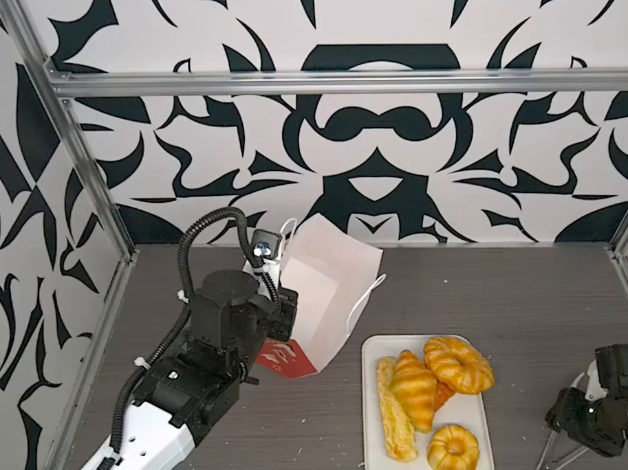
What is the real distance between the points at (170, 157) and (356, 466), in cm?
73.1
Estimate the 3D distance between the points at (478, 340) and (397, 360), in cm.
20.6
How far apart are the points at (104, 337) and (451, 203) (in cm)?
81.4
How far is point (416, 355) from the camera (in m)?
0.960
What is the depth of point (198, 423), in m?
0.510
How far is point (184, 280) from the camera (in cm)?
51.2
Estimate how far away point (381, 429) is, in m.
0.921
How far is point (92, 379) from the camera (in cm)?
103.4
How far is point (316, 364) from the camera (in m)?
0.719
